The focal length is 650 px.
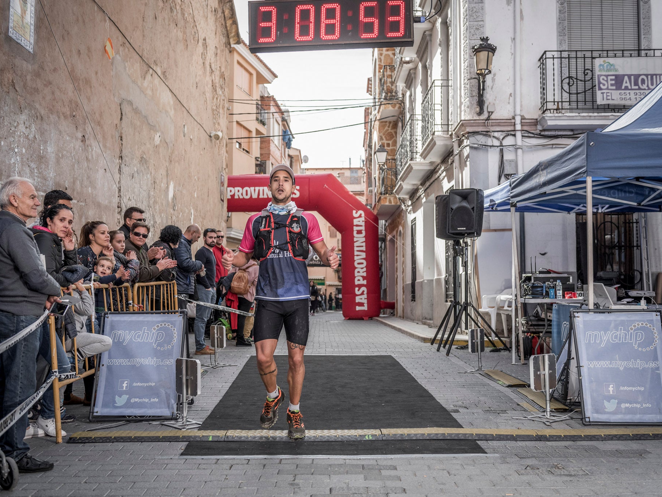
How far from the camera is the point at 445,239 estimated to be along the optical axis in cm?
1074

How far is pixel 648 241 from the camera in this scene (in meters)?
12.0

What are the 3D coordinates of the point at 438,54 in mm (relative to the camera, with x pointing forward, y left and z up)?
(15900, -2614, 4694)

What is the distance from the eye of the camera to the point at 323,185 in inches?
804

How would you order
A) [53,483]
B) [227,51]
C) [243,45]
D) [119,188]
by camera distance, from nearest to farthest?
[53,483] → [119,188] → [227,51] → [243,45]

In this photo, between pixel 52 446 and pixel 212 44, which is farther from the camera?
pixel 212 44

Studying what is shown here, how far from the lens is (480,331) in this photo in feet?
26.4

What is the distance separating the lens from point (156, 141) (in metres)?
13.4

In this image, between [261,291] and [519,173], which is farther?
[519,173]

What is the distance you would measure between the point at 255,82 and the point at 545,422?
119 ft

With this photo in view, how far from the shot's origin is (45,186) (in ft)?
26.5

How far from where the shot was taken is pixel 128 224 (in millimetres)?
8231

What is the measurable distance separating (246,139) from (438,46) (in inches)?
883

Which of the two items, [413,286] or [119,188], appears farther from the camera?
[413,286]

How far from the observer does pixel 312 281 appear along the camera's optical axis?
54293 mm

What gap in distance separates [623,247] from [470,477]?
32.3 feet

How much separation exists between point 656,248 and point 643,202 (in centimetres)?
354

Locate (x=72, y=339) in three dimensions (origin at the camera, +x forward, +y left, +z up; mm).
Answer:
(5136, 2051, -718)

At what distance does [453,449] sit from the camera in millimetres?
4612

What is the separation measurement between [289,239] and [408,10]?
617 centimetres

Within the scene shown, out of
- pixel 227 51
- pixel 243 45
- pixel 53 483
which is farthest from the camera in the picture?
pixel 243 45

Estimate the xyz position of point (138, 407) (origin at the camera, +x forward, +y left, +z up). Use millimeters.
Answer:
(5340, 1581, -1304)

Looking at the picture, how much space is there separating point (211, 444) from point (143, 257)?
3737 mm
